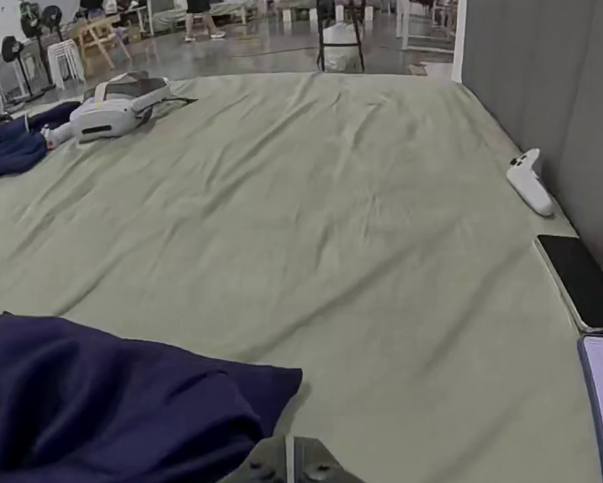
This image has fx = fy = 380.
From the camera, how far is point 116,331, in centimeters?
It's 33.0 centimeters away.

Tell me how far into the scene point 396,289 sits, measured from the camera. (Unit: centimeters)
Close to 35.8 centimeters.

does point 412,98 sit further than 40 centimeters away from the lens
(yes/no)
yes

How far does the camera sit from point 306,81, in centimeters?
Roughly 96.6 centimeters.

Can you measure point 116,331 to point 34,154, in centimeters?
Estimated: 60.3 centimeters.

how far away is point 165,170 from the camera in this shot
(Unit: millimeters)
About 581 millimeters from the camera.

